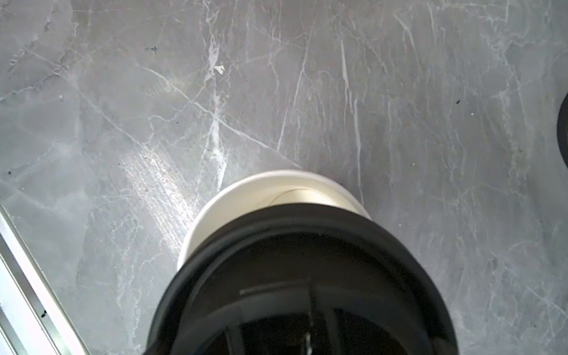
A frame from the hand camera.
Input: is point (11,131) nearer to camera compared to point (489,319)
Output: no
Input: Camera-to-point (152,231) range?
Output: roughly 27.1 centimeters
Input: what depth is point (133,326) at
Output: roughly 27.5 centimeters
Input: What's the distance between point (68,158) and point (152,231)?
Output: roughly 8.5 centimeters
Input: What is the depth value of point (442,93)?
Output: roughly 24.1 centimeters
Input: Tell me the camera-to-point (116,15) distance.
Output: roughly 27.1 centimeters
